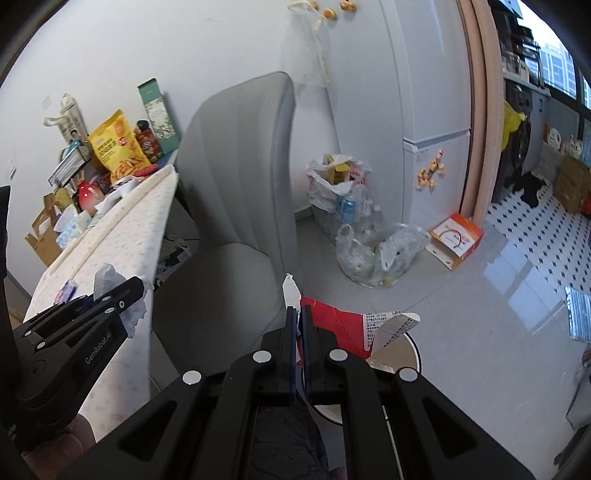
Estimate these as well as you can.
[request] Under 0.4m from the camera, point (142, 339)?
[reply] yep
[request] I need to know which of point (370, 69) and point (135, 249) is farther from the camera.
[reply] point (370, 69)
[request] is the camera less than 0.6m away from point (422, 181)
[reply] nope
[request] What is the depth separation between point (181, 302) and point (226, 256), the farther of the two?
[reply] 0.090m
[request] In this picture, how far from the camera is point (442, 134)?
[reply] 0.642m
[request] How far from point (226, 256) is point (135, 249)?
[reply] 0.394m
